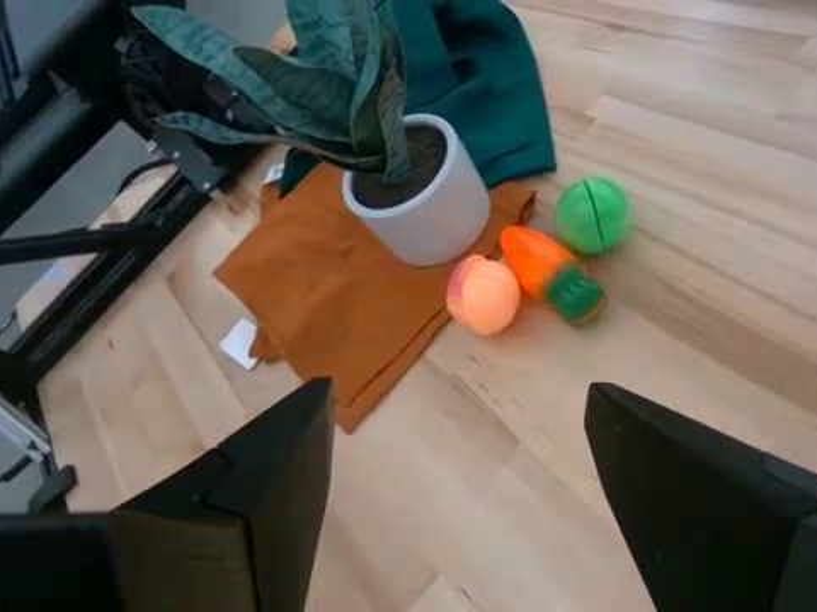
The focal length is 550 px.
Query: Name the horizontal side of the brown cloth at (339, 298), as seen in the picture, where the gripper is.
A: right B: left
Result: A
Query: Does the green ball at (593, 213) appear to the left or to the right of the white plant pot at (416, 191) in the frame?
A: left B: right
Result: B
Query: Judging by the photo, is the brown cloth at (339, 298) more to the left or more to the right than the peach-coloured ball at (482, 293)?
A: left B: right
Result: A
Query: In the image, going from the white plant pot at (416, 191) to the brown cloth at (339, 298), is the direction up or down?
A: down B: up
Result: A
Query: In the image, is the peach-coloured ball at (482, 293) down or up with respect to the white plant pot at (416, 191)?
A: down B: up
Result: A
